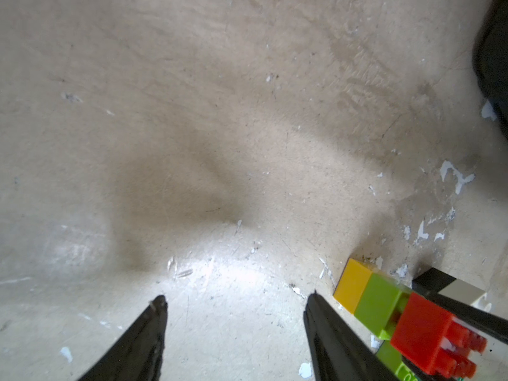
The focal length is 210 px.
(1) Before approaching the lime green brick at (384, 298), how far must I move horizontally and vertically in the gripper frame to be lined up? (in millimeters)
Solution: 91 mm right and 32 mm down.
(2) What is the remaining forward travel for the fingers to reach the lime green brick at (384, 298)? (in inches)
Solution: 1.1 in.
